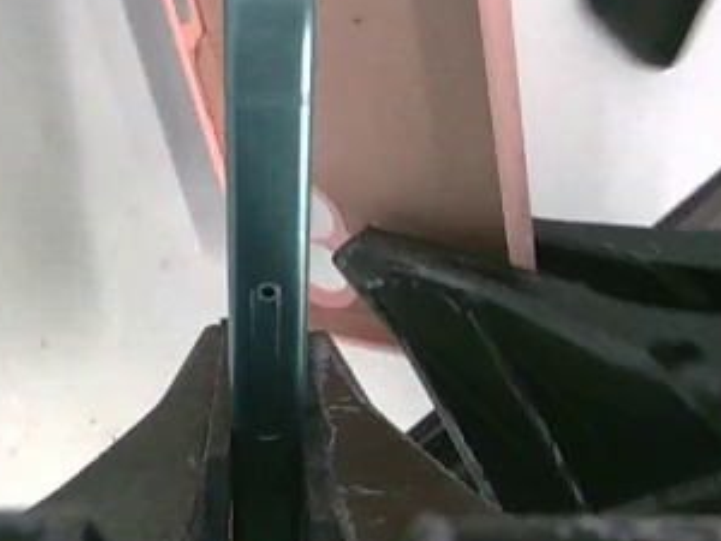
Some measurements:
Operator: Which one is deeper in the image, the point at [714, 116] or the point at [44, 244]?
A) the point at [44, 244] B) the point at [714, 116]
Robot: B)
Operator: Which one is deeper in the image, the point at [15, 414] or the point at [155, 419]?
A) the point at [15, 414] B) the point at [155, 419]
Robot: A)
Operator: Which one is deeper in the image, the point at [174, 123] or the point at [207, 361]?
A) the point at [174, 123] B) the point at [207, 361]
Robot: A)
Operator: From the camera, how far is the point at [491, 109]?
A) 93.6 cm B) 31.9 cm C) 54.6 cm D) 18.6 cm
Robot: D)
